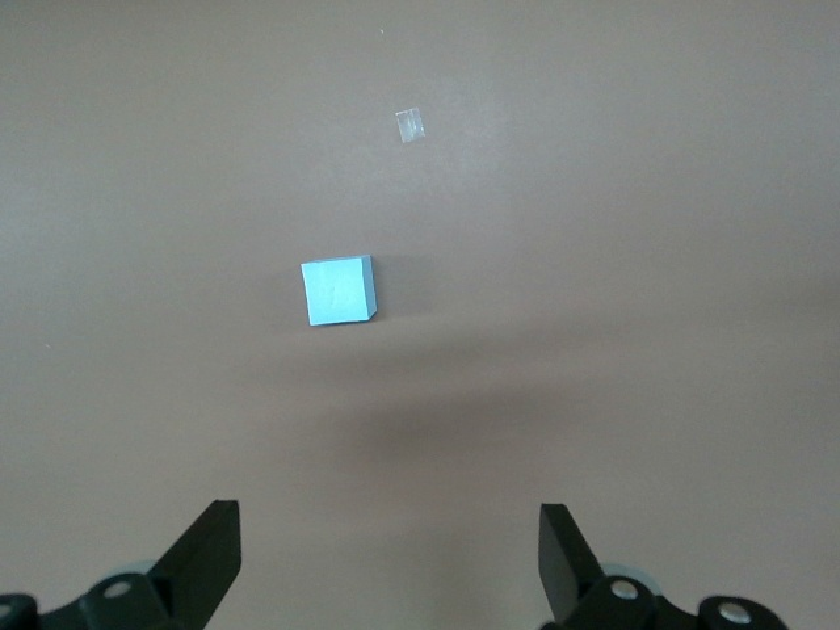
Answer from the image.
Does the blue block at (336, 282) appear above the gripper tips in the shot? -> yep
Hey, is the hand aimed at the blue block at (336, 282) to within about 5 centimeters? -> nope
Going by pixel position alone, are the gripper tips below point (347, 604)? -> nope
